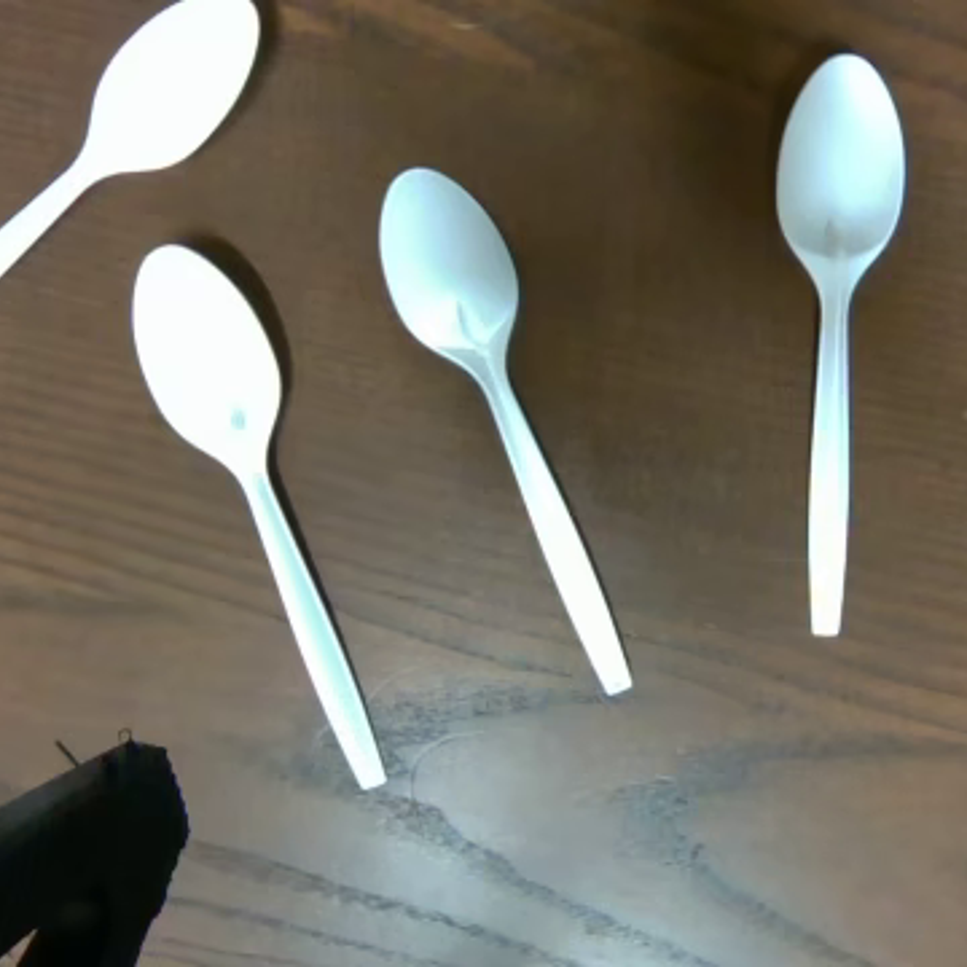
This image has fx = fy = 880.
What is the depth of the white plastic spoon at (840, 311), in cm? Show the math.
Physical size ≈ 16.6 cm
Edges: (840, 57), (840, 624)
Size in pixels = 624 − 57 = 567 px
Distance = focal length × physical size ÷ size in pixels = 880 × 16.6 ÷ 567 = 25.8 cm
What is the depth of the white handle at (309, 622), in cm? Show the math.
Physical size ≈ 10.1 cm
Edges: (250, 474), (375, 785)
Size in pixels = √((375 − 250)² + (785 − 474)²) = 335 px
Distance = focal length × physical size ÷ size in pixels = 880 × 10.1 ÷ 335 = 26.5 cm
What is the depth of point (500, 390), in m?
0.261
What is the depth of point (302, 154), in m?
0.264
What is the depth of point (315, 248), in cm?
26.4
